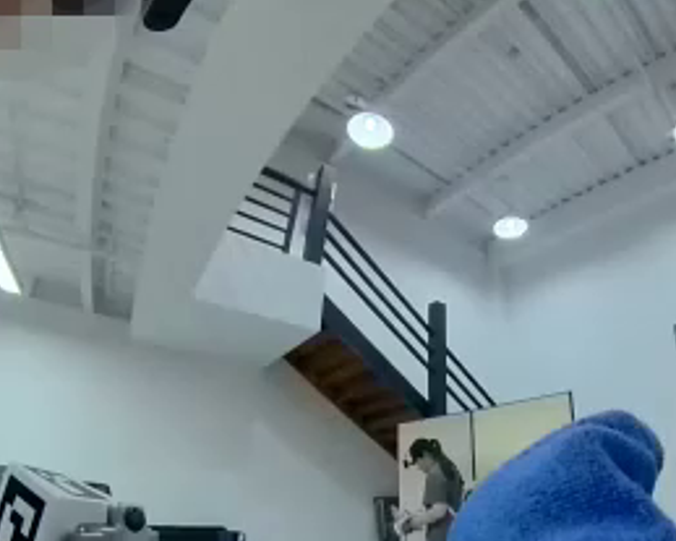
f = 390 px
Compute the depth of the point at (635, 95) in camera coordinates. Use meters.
4.04 m, roughly.
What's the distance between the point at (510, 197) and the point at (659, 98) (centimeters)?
Straight line: 287 cm.
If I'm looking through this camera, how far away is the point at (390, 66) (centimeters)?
Its depth is about 504 cm.
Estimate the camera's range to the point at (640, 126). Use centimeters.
Its depth is about 457 cm.
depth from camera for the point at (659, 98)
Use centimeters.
It's roughly 410 cm from the lens.
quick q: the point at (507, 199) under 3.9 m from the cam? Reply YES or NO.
NO
